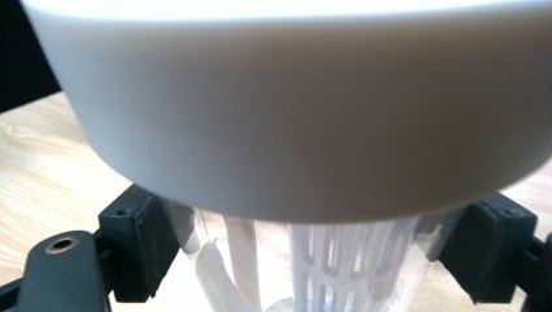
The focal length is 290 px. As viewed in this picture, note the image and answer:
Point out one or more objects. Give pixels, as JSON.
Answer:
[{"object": "cup", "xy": [314, 117]}]

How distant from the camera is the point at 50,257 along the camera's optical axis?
59mm

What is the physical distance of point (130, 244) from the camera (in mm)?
68

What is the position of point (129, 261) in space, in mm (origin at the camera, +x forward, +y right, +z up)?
(70, -36, -26)

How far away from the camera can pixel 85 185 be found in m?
0.291

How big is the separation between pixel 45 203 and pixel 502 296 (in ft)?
1.132

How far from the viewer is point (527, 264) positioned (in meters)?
0.066

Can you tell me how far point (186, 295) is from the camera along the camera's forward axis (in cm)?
18.8

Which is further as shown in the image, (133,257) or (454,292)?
(454,292)

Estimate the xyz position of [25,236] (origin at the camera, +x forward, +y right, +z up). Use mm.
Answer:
(241, -213, -69)

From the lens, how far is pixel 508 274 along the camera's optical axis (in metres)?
0.069

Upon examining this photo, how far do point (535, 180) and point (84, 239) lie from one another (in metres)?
0.332

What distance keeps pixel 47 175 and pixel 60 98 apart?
25.3 cm

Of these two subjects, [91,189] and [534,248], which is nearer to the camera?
[534,248]

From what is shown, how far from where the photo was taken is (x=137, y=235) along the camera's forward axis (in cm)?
6.8

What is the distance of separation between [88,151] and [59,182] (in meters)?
0.058

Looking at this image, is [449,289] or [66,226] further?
[66,226]

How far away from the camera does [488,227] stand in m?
0.068
